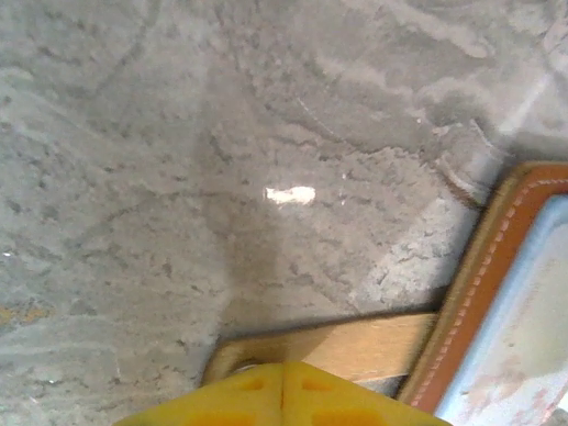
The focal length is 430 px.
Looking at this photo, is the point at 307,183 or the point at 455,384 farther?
the point at 455,384

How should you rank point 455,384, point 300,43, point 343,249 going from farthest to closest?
point 455,384, point 343,249, point 300,43

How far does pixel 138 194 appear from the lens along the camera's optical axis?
0.208 feet

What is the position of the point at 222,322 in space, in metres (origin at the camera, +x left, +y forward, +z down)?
(0.012, 0.083, 0.021)

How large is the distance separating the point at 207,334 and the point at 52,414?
0.032 meters

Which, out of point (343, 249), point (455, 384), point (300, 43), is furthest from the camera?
point (455, 384)

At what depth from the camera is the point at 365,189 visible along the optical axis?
8.1 centimetres

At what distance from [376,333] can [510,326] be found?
0.037m

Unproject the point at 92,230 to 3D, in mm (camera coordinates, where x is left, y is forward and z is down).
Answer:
(28, 63, 3)

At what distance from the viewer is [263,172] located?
70 millimetres

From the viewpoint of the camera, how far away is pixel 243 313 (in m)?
0.084

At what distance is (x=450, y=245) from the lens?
0.327 feet

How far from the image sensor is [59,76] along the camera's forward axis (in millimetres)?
52

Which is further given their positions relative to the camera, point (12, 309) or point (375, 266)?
point (375, 266)

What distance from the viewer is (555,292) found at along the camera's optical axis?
0.355 ft

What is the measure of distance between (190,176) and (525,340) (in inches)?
4.00

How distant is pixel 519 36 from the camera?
77 millimetres

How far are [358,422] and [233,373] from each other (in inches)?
1.19

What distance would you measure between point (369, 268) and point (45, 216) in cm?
6.2

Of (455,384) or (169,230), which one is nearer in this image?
(169,230)

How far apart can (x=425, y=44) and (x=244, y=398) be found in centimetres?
6.6

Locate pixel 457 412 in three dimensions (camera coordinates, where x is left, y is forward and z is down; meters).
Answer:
(-0.050, 0.122, 0.057)

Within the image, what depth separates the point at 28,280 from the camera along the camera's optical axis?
0.207 feet
